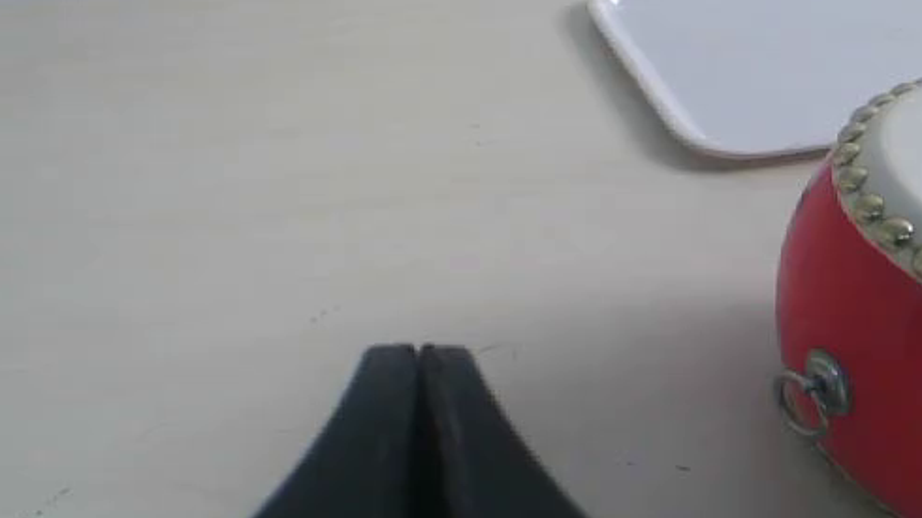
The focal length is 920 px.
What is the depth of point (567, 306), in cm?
36.9
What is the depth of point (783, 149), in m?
0.433
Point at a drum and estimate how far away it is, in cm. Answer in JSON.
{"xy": [898, 292], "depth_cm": 23.9}
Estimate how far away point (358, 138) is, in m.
0.483
